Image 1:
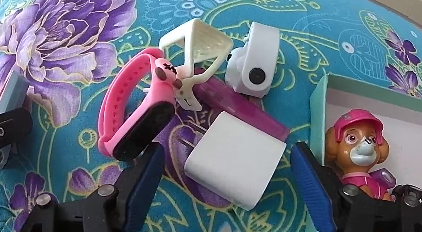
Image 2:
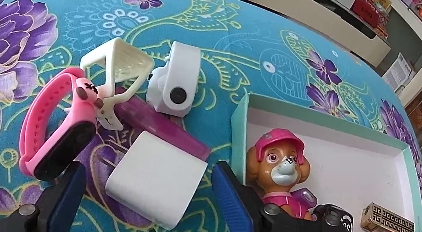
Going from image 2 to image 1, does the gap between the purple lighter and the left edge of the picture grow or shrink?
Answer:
grow
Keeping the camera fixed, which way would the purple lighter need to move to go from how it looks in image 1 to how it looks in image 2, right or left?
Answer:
left
